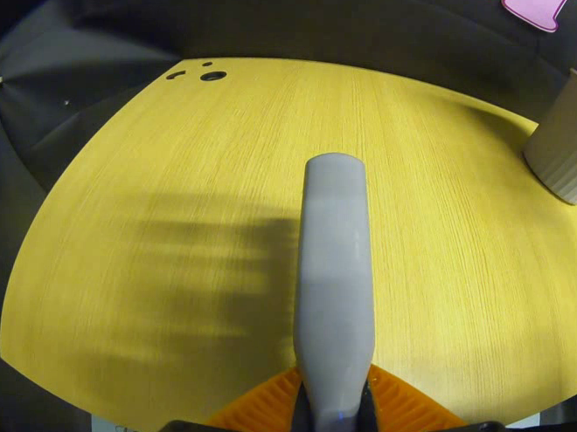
Out of the broom at x=333, y=270 and the bare yellow desk at x=145, y=227, which one is the farther away?
A) the bare yellow desk B) the broom
A
Judging from the image, how far is the broom at x=333, y=270 from the point at x=464, y=228?
A) 258mm B) 520mm C) 1050mm
A
Camera-to-point at x=288, y=295 range?
A) 239mm B) 518mm
A
farther from camera: the point at x=229, y=72 than the point at x=492, y=226?
A) No B) Yes
B
Please estimate how far the point at x=433, y=150 lies from the bare yellow desk at x=145, y=227.
A) 148mm B) 413mm C) 247mm
B
